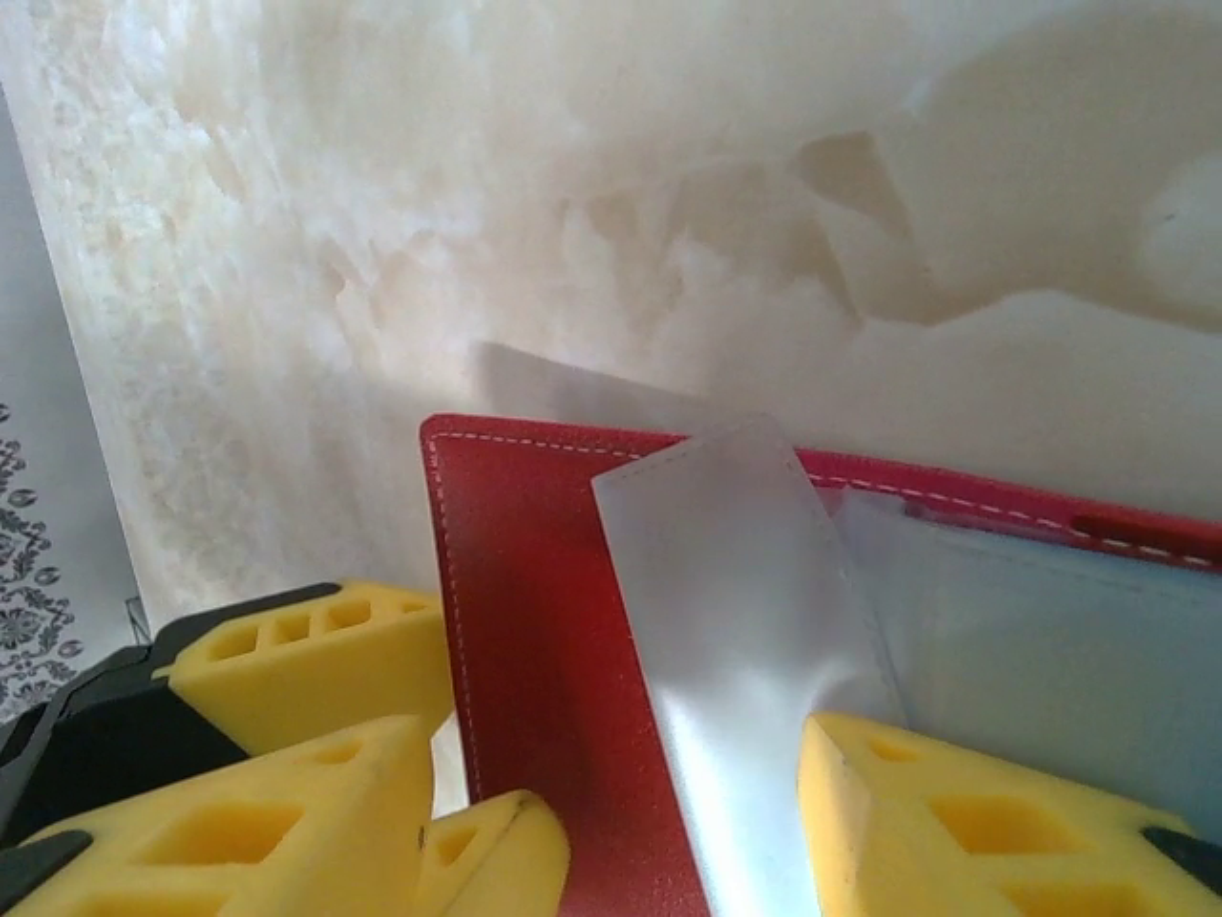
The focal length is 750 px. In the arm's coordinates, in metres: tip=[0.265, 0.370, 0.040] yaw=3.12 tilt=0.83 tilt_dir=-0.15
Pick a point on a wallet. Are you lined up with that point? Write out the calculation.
Wallet: at (548, 686)
Where the gripper would land, going straight down: (683, 706)
Gap right in the image: about -0.034 m
Gap up in the image: about -0.017 m, after correcting for the viewing angle (in raw pixels, the point is above the landing spot)
Image right, in the arm's axes = (cos(yaw), sin(yaw)) = (cos(3.12), sin(3.12)) = (-1.000, 0.022)
Image up, in the arm's axes = (-sin(yaw), cos(yaw)) = (-0.022, -1.000)
Move = gap right * image right + gap up * image up = -0.034 * (-1.000, 0.022) + (-0.017) * (-0.022, -1.000) = (0.034, 0.016) m
New position = tip + move = (0.265, 0.370) + (0.034, 0.016) = (0.299, 0.386) m
Length of the move = sqrt(0.034^2 + 0.016^2) = 0.038 m
Lined up (within 0.02 m)? 0.038 >= 0.02, so no
